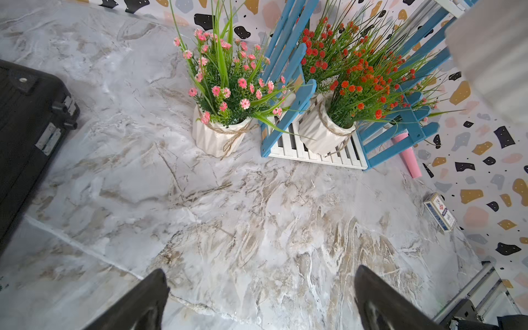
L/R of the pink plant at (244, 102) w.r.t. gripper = Left.
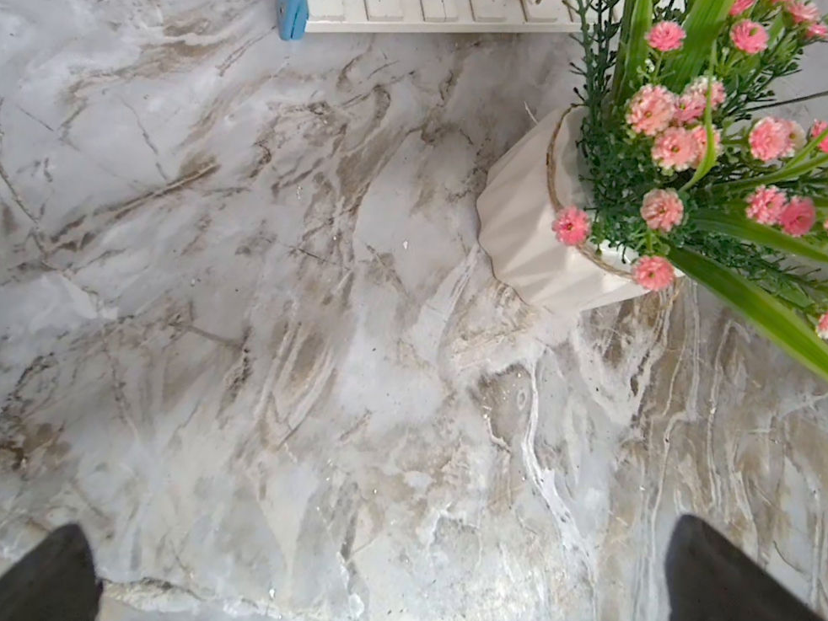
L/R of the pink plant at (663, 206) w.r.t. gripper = Right.
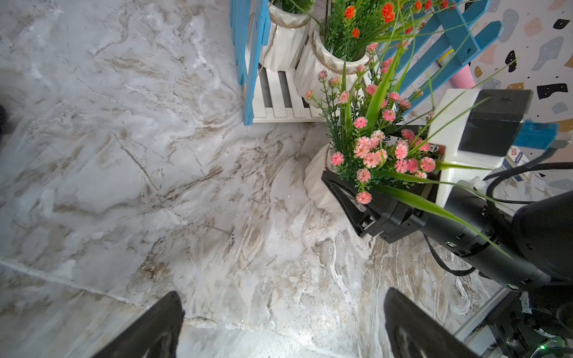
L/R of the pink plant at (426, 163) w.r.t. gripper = Right.
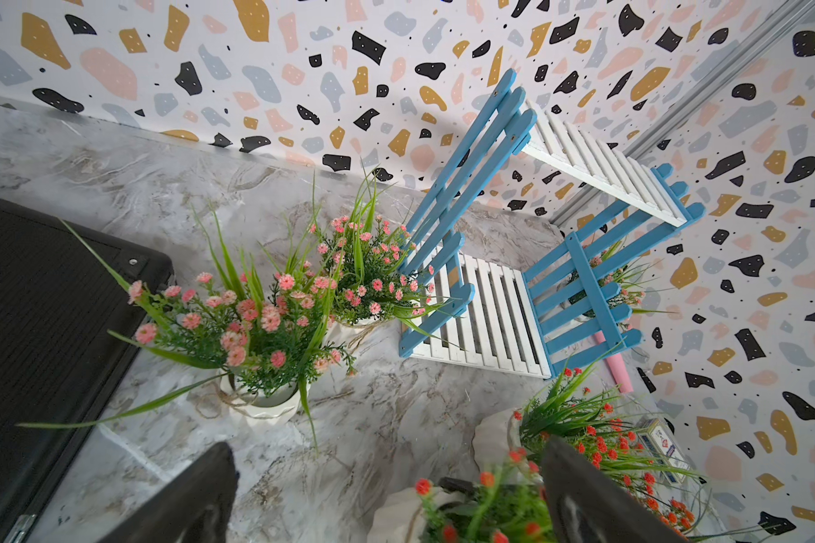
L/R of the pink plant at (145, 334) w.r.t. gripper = Left.
